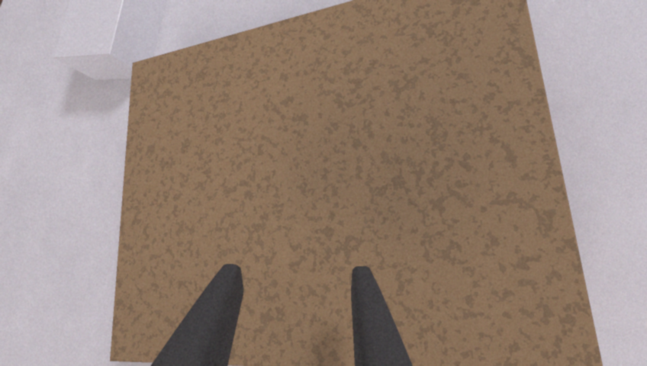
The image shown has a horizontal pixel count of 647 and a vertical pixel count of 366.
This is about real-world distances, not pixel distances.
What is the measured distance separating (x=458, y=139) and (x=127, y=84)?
0.838ft

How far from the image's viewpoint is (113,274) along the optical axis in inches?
10.02

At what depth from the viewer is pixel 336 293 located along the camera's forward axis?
16.0cm

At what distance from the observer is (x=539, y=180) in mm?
143

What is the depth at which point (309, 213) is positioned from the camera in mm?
171

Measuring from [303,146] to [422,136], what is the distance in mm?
56

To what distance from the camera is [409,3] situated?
17.6 cm

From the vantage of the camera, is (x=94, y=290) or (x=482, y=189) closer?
(x=482, y=189)

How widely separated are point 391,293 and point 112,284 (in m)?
0.202

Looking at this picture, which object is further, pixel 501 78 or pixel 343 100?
pixel 343 100

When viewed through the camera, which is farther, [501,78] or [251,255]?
[251,255]

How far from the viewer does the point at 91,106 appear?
297 mm

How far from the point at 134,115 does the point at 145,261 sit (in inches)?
3.47

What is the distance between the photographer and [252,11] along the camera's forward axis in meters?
0.262

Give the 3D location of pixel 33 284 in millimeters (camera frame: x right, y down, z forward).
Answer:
(-218, 77, 277)

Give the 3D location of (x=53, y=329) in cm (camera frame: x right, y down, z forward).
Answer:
(-19.2, 10.4, 26.2)

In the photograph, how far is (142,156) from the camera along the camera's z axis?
212mm
